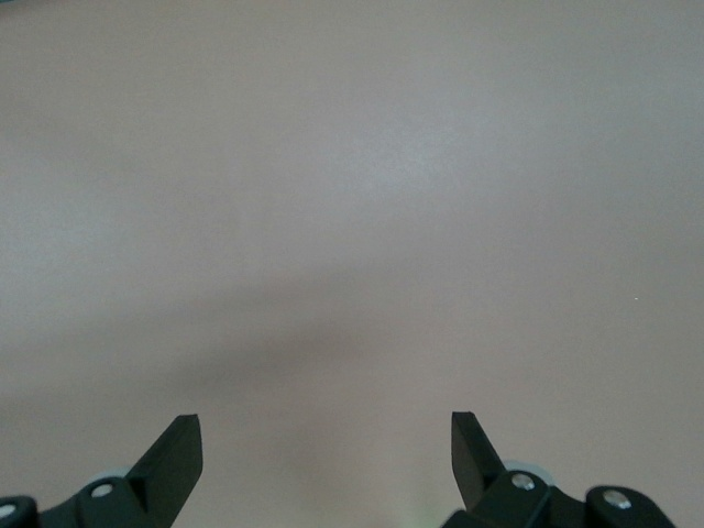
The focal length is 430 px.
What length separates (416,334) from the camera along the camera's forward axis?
2.134 ft

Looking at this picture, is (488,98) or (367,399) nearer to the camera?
(488,98)

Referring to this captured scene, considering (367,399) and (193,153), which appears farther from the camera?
(367,399)

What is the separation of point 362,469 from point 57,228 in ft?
1.97

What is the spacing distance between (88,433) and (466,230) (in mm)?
676

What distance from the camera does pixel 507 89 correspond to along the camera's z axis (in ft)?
1.97

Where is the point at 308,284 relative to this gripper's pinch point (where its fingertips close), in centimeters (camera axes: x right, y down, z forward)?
(-5.9, -3.2, 47.8)

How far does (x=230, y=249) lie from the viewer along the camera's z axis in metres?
0.64

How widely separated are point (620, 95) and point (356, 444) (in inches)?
25.66

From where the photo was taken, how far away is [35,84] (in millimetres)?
605

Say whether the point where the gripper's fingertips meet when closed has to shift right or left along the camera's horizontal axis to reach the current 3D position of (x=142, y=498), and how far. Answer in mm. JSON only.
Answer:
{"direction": "left", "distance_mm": 47}

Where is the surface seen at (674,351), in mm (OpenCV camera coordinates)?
(493, 132, 649)

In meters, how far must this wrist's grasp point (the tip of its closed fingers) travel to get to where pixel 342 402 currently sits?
0.53

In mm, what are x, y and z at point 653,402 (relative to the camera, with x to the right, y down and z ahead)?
(469, 214, 661)

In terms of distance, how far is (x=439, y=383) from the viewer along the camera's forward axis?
66.0 cm

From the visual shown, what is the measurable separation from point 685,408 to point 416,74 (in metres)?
0.66

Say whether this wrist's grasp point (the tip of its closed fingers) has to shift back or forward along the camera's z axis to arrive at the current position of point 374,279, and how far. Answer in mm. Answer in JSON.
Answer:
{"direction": "forward", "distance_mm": 476}

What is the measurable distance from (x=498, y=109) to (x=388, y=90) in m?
0.16

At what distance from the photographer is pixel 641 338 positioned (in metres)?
0.65

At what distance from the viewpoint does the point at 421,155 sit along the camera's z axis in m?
0.61

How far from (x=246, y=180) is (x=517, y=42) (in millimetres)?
430

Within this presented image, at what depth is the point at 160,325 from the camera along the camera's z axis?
0.65 meters

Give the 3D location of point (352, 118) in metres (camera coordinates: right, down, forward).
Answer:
(-0.003, -0.211, 0.608)

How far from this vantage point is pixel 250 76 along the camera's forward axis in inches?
23.64

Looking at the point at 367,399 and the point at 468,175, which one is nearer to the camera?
the point at 468,175
